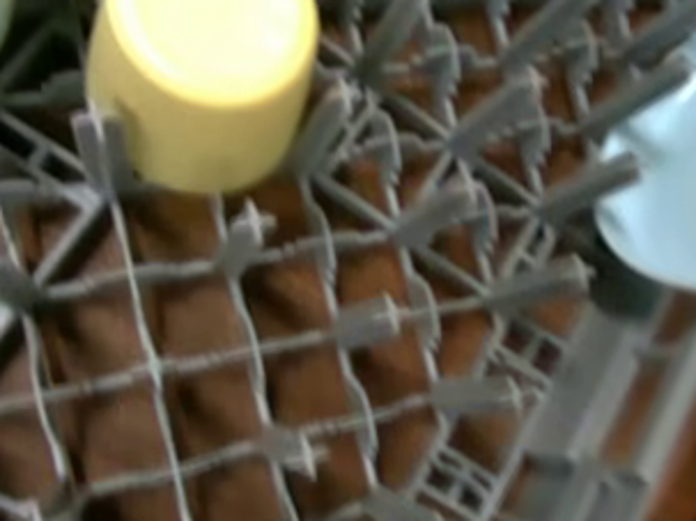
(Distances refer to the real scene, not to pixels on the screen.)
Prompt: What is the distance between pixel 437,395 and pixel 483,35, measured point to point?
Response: 0.180m

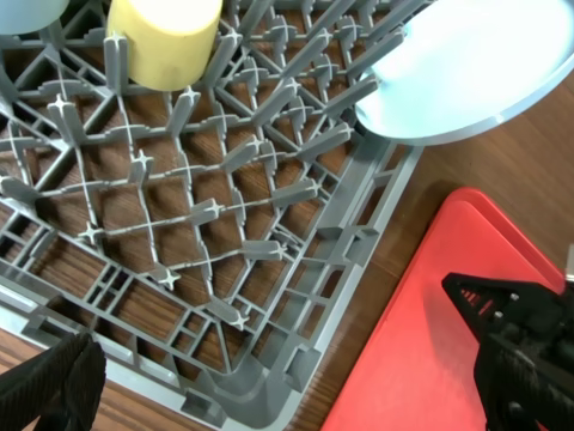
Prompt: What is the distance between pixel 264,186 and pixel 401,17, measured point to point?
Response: 0.207m

